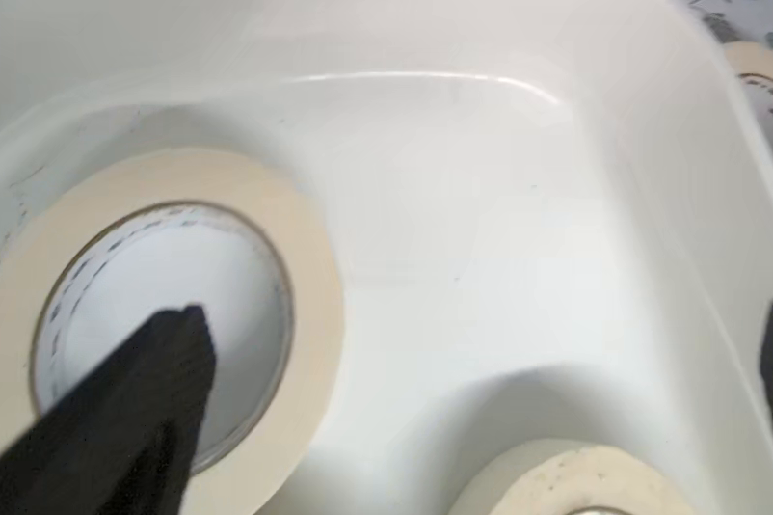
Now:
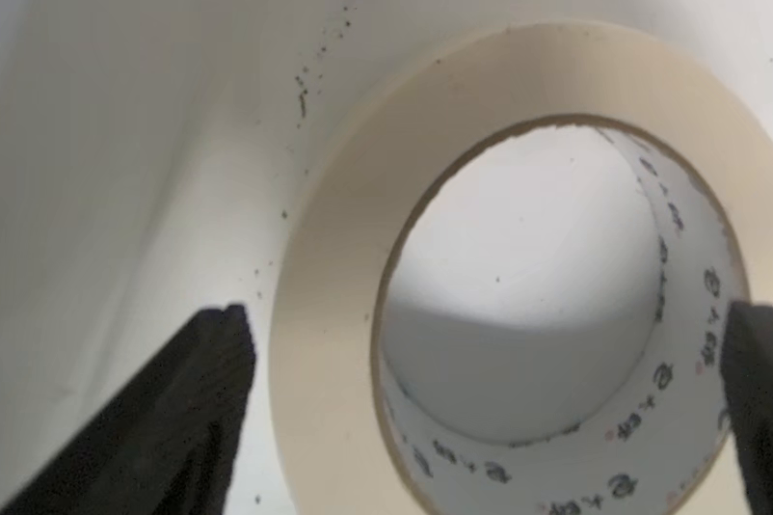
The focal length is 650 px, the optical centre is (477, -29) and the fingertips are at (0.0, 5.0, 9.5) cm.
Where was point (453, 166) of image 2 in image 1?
[74, 259]
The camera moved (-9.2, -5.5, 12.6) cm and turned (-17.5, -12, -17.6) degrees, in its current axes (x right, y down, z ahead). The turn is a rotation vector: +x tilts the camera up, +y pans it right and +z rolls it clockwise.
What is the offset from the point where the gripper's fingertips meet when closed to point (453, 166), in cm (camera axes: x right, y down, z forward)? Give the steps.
Same point in image 1: (74, 259)
Lens distortion: small
With the camera's turn undone = (74, 259) rotated by (17.5, 12, 17.6) degrees = (229, -64)
Parallax in y = -64 - 166 = -230 px
Pixels from centre = -64 - (-29) = -35 px
Depth = (focal length · move down - pixels from centre · move ahead) / parallax = (650 · (-5.5) - (-35) · 12.6) / (-230) = (-3575 - (-441)) / (-230) = -3134 / (-230) = 13.6 cm
Right of the camera ≈ -0.5 cm
Down from the camera ≈ 3.8 cm
Offset = (right, down, depth) - fingertips = (-0.5, 3.8, 13.6) - (0.0, 5.0, 9.5) = (-0.5, -1.2, 4.1) cm
Between the fingers? no
